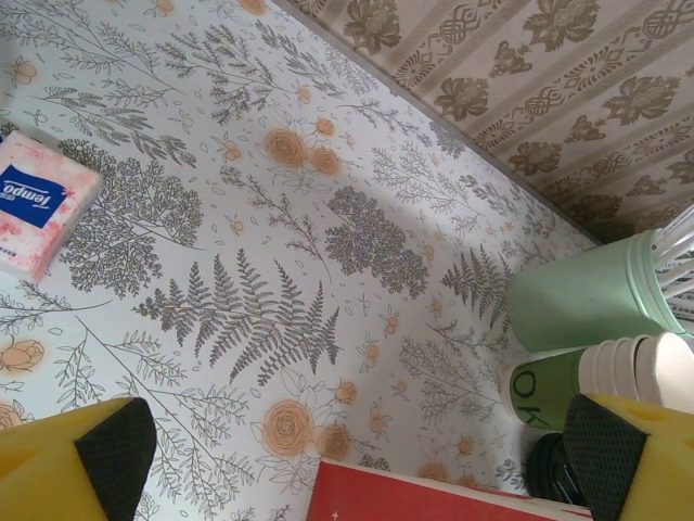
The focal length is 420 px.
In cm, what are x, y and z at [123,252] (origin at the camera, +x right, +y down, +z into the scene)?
(-15.6, -0.6, 28.8)

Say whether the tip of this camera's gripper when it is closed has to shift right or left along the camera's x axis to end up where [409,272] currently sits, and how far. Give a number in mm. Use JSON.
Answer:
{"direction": "right", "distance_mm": 57}

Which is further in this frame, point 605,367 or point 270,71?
point 270,71

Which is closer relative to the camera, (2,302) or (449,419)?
(2,302)

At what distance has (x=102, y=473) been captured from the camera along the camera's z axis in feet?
0.25

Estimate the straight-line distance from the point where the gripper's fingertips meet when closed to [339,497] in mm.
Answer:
218

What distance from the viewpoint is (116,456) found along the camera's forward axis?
0.08m

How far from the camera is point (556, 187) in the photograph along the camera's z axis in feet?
2.03

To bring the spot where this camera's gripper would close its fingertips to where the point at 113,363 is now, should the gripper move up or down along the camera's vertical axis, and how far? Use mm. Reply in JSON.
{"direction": "down", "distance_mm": 30}

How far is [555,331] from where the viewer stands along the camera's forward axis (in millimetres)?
446

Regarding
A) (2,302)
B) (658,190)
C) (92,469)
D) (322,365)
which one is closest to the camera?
(92,469)

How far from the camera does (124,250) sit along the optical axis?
28.9cm

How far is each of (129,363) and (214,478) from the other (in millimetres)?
94

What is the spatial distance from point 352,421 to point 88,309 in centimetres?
21.1

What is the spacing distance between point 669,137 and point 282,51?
0.47 m

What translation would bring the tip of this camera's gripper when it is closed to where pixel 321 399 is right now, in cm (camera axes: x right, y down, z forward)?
(-2.5, 7.6, 24.1)

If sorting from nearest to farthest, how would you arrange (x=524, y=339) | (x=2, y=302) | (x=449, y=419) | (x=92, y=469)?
1. (x=92, y=469)
2. (x=2, y=302)
3. (x=449, y=419)
4. (x=524, y=339)

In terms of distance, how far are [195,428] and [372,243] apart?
220mm

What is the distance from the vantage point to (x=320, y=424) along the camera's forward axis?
32.8 centimetres

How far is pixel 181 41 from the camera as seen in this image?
361mm

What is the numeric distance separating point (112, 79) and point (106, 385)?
22.5cm

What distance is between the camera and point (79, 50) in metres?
0.31

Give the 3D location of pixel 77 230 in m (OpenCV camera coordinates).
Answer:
(-0.181, -0.020, 0.277)

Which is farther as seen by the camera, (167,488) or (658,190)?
(658,190)

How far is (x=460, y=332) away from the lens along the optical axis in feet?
1.44

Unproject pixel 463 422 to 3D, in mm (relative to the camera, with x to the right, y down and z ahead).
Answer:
(109, 155, 405)

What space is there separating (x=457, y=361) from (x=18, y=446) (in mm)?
395
